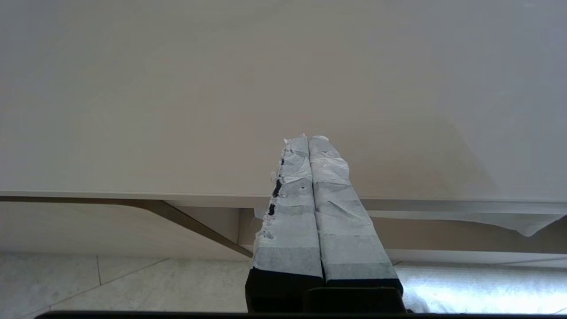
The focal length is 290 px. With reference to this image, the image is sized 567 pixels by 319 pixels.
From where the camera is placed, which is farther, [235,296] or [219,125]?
[235,296]

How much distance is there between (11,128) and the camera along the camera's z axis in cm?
25.3

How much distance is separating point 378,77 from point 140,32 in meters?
0.241

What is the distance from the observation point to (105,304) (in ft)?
2.607

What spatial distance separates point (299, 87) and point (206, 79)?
0.282 feet

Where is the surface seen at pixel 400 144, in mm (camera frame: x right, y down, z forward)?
(93, -15, 229)

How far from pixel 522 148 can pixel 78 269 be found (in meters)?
1.063

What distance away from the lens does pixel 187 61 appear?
0.897 ft

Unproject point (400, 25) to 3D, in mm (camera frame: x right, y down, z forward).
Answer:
(115, -136, 282)

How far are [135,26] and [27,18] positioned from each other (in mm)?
122

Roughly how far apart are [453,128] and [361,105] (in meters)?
0.076

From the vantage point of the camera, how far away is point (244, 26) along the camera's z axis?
11.42 inches

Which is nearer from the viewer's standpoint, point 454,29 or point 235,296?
point 454,29

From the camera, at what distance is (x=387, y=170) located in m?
0.222

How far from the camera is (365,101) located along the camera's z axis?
0.247 m

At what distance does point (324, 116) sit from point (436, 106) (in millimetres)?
95

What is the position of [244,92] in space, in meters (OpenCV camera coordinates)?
(-0.035, -0.063, 0.256)

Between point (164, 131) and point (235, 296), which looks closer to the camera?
point (164, 131)

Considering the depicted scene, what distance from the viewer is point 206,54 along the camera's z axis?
0.908 feet

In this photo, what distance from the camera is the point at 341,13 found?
0.960ft

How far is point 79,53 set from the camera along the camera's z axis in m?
0.285
